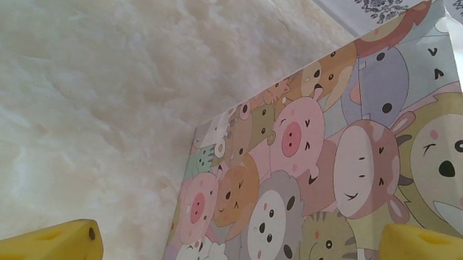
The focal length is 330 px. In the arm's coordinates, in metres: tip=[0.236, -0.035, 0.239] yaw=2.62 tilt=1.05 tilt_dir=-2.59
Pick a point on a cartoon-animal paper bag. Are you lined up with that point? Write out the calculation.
Cartoon-animal paper bag: at (351, 167)
Going straight down, the gripper lands at: (58, 250)
Offset right in the picture ≈ 0.095 m
Offset up in the picture ≈ 0.041 m
Picture right, in the arm's axes = (cos(yaw), sin(yaw)) = (cos(2.62), sin(2.62)) = (-0.867, 0.498)
Picture up, in the arm's axes = (-sin(yaw), cos(yaw)) = (-0.498, -0.867)
Move = offset right × picture right + offset up × picture up = 0.095 × (-0.867, 0.498) + 0.041 × (-0.498, -0.867) = (-0.103, 0.012) m
New position = tip + move = (0.236, -0.035) + (-0.103, 0.012) = (0.133, -0.023) m
Distance to move = √((-0.103)² + 0.012²) = 0.104 m
Lined up (within 0.02 m)? 0.104 ≥ 0.02, so no
